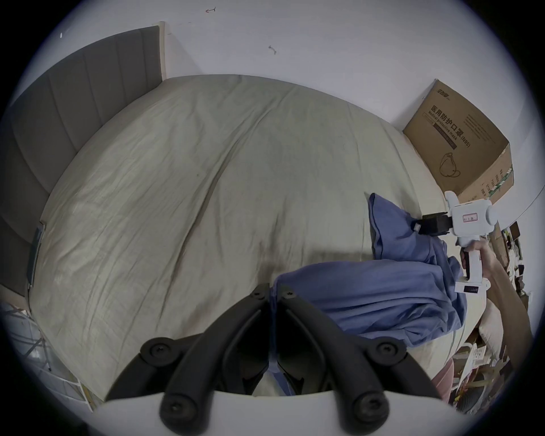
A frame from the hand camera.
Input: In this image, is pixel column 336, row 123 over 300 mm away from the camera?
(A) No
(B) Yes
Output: B
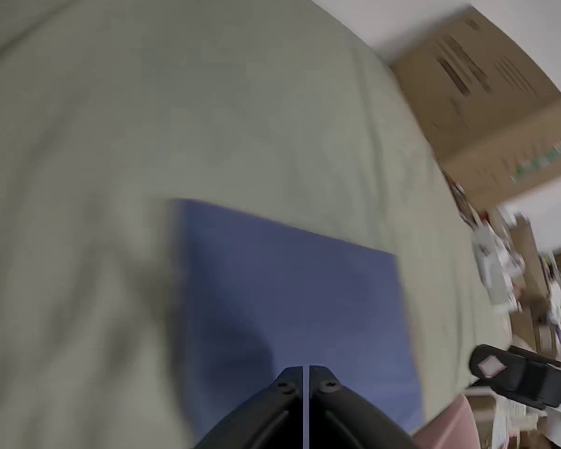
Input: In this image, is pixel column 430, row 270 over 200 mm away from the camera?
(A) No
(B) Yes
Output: B
